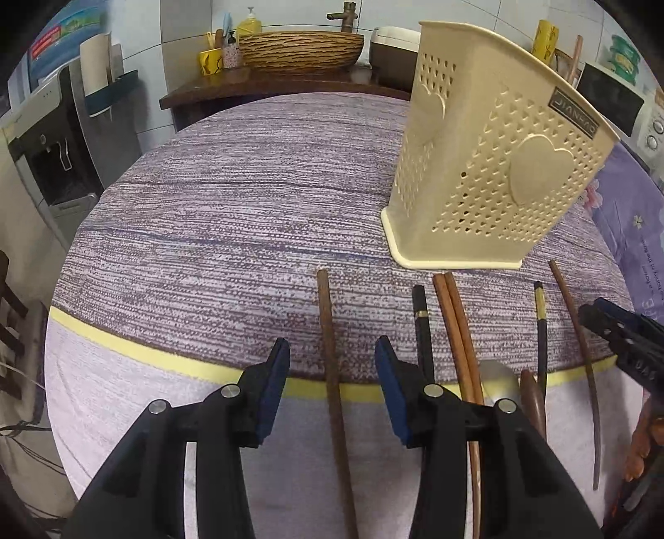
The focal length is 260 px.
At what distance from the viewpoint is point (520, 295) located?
17.1 centimetres

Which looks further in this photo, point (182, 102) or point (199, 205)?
point (182, 102)

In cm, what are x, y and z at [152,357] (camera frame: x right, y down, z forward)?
(-10.9, 4.8, 12.1)

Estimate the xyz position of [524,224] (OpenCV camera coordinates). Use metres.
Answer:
(0.138, -0.039, 0.142)

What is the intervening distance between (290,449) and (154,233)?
18.9cm

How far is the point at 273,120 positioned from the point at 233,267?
26.0 centimetres

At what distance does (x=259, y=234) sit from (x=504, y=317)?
0.194 meters

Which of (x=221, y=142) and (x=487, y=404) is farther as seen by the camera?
(x=221, y=142)

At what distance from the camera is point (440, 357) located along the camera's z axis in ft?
0.457

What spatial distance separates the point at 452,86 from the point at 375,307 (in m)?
0.130

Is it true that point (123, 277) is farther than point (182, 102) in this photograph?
No

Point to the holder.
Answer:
[489, 166]

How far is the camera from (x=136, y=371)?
0.373 feet

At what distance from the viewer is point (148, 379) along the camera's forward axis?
0.113m

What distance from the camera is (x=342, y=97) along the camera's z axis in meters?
0.394

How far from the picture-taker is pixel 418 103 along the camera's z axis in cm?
11.5

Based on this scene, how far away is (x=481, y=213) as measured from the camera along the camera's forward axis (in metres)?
0.135

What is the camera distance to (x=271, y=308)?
149mm
